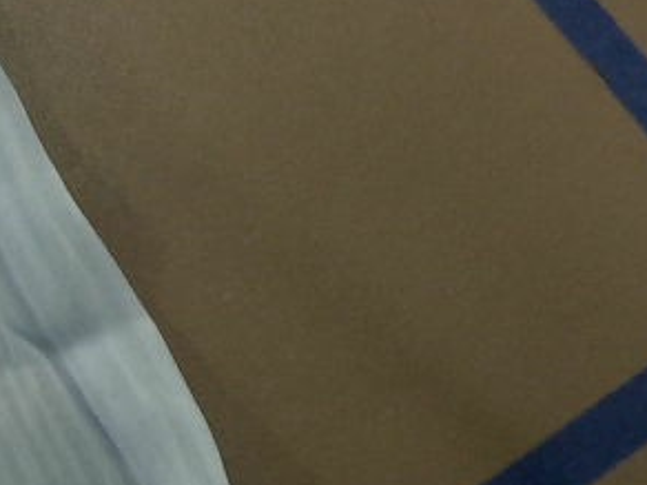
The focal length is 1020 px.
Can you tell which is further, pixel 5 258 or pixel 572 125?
pixel 572 125

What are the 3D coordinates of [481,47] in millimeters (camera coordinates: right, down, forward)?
(30, -37, 202)

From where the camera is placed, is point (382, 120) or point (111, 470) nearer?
point (111, 470)

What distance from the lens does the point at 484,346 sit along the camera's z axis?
184 mm

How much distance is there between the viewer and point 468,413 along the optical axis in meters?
0.181

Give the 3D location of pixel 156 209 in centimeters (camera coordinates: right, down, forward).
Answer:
(-3.1, -0.6, 18.6)

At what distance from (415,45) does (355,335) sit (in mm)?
58

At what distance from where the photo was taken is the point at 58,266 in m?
0.177

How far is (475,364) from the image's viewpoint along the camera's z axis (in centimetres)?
18.3

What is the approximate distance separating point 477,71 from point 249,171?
4.8 centimetres

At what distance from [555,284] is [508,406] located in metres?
0.024

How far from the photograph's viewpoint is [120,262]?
0.182 metres

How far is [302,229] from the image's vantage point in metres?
0.187

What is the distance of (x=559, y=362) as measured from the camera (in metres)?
0.185

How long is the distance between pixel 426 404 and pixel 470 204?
3.8 centimetres

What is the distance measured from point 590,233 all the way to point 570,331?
0.061 feet

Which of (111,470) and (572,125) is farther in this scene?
(572,125)

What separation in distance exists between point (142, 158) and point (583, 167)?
0.081 meters

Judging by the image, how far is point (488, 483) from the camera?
17.7 centimetres

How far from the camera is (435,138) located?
19.5 cm

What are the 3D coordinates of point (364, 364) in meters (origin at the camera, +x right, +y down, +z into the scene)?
(0.007, 0.021, 0.181)
